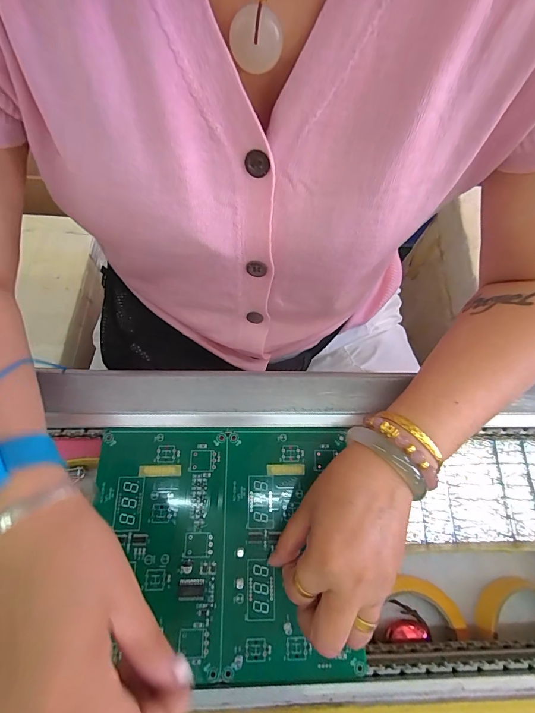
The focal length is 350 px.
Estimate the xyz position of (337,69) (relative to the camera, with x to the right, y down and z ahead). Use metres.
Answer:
(0.035, -0.143, 0.175)

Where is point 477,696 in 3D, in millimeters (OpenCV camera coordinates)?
(142, 230, 239)

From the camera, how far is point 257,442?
295 mm

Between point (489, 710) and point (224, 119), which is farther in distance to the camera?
point (489, 710)

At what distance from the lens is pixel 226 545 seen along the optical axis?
10.50 inches

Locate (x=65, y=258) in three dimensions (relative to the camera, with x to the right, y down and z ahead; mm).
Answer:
(-334, -163, 584)

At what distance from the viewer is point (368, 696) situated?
23.7 cm

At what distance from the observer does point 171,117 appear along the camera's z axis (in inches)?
7.07

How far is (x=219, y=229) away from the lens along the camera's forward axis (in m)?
0.229

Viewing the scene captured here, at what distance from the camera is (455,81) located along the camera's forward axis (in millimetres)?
175

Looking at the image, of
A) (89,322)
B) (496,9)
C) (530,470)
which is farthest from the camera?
(89,322)

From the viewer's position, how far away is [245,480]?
284mm

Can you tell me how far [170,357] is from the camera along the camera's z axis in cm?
37.9

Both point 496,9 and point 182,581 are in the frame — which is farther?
point 182,581

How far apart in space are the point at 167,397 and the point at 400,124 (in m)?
0.242

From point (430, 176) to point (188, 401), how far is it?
232 mm

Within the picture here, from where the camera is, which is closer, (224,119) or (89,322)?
(224,119)

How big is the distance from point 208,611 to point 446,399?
224 millimetres

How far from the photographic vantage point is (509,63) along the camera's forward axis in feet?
0.561

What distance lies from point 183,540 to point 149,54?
297 millimetres

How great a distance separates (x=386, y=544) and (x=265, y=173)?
231 mm

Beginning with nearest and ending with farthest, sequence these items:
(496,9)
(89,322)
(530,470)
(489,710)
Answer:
(496,9) < (489,710) < (530,470) < (89,322)

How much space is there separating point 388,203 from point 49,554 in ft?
0.836
